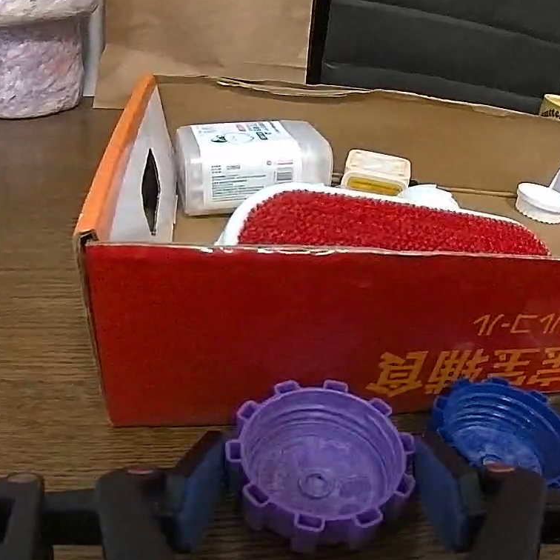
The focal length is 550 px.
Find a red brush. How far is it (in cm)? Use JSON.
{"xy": [387, 226], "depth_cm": 18.3}
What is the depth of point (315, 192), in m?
0.18
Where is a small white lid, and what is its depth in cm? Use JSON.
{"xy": [542, 201], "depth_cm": 37.7}
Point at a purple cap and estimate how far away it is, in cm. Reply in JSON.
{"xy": [321, 475], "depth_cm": 14.9}
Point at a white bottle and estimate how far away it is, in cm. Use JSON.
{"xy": [249, 162], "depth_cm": 29.1}
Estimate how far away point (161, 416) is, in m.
0.17
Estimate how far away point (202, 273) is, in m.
0.14
